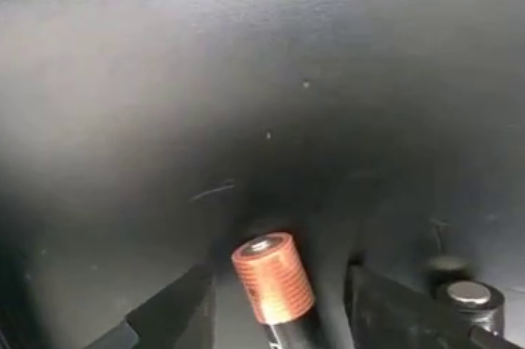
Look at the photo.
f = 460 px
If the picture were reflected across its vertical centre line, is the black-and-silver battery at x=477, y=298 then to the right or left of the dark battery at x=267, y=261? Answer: left
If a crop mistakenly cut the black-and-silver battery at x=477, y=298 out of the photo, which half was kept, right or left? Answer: left
